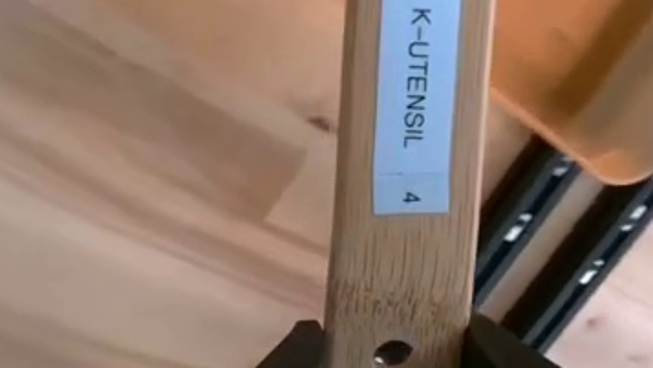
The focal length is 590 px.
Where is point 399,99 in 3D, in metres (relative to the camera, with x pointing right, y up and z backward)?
(0.011, 0.013, -0.092)

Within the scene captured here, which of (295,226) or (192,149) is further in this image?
(295,226)

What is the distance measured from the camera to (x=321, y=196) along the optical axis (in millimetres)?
262

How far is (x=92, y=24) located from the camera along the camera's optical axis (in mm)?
215

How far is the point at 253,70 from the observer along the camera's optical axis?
23.6 centimetres

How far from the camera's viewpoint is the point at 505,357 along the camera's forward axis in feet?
0.272

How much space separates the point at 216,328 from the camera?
0.897 feet

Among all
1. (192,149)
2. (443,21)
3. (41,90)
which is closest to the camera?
(443,21)

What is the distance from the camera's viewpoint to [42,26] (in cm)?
21.2

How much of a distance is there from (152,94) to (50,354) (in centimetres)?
12.5

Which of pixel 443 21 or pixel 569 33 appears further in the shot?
pixel 569 33

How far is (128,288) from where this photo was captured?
25.5cm

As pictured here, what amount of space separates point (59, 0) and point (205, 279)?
123mm

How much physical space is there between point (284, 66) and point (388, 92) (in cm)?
15.2

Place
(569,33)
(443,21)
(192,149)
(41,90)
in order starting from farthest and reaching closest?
(569,33) → (192,149) → (41,90) → (443,21)

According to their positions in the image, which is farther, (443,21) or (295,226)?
(295,226)

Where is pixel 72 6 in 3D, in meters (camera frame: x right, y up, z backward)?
(-0.087, 0.061, -0.212)

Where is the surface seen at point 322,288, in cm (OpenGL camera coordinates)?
(-0.1, -5.0, -28.0)

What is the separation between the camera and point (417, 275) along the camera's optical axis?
9.4 centimetres

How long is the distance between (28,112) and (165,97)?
0.160 ft

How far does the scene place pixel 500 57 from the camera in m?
0.259

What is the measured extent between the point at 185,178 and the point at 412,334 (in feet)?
0.551

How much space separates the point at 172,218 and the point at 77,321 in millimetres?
63
